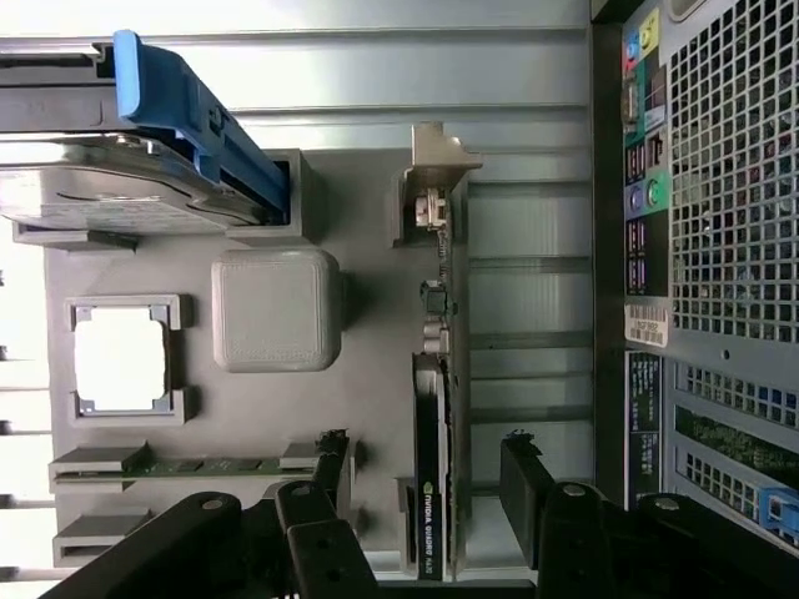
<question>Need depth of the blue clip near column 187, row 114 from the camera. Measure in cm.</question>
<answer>10.7 cm from the camera.</answer>
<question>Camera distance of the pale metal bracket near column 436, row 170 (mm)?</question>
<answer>About 138 mm.</answer>
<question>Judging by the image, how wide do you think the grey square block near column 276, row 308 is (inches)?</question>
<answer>1.2 in, roughly.</answer>
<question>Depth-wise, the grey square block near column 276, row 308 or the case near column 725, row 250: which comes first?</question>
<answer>The grey square block is closer.</answer>
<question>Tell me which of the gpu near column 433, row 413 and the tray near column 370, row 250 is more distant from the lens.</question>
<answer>The tray.</answer>
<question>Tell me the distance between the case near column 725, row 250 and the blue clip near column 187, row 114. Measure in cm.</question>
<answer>About 17.3 cm.</answer>
